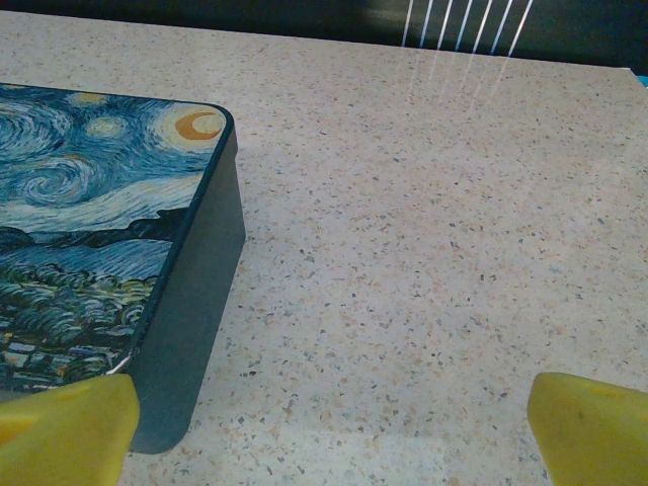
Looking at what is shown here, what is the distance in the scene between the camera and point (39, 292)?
111mm

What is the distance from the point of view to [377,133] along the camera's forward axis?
299 millimetres

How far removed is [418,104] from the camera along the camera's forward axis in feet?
1.08

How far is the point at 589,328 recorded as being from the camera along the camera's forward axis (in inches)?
7.92

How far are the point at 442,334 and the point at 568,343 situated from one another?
63 millimetres

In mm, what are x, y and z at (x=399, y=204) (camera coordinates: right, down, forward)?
(47, -27, 251)

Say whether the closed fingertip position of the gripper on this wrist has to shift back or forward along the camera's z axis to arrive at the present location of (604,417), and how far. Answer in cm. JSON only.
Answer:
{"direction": "back", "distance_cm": 2.4}

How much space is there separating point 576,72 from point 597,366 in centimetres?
32.5

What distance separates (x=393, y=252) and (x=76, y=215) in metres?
0.15

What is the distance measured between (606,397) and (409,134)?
9.98 inches

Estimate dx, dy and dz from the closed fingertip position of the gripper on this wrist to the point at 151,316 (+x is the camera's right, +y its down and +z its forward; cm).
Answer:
(-4.9, -1.5, 1.6)

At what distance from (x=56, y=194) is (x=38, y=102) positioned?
6.3 cm

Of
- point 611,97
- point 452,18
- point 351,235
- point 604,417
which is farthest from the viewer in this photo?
point 452,18

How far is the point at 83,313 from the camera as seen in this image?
108 mm

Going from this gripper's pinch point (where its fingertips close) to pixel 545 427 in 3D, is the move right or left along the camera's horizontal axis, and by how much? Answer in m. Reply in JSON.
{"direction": "right", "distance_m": 0.048}

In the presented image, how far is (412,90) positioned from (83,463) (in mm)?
343

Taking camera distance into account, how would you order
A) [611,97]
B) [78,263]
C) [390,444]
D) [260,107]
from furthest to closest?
[611,97] > [260,107] > [390,444] > [78,263]

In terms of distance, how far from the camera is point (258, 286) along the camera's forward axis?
20.5 cm

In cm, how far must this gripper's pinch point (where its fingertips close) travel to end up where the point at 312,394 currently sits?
8.4

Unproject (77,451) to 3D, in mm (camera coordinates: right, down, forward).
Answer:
(-47, 39, 74)

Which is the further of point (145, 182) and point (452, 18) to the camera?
point (452, 18)

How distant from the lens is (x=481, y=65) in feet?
1.26

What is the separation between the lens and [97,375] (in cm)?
9.7

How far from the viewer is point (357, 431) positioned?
0.534 feet

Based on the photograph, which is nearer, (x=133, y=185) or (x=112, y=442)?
(x=112, y=442)

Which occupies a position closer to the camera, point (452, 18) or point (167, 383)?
point (167, 383)

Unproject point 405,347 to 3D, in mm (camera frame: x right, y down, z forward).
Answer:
(38, 48, 188)
